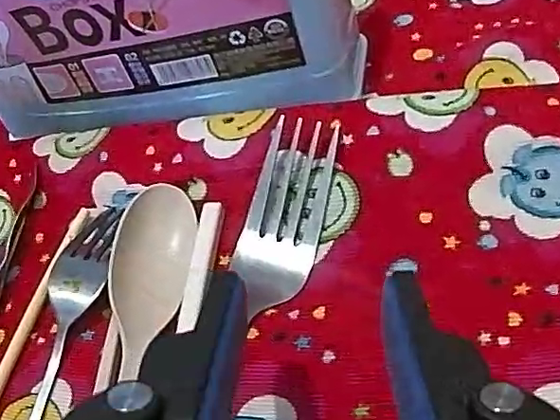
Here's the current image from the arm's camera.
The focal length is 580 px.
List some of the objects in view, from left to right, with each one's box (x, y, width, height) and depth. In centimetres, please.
- beige plastic spoon: [108, 184, 90, 198]; 19.1 cm
- silver metal fork: [230, 117, 109, 200]; 18.2 cm

